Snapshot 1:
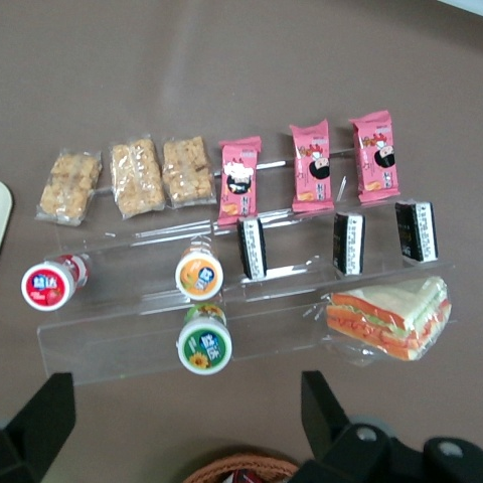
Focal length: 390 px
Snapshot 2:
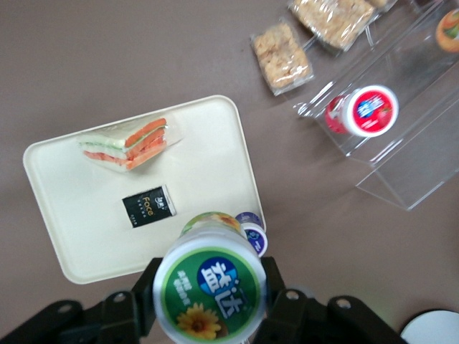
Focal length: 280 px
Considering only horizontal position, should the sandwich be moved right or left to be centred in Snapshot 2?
right
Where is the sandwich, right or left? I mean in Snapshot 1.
right
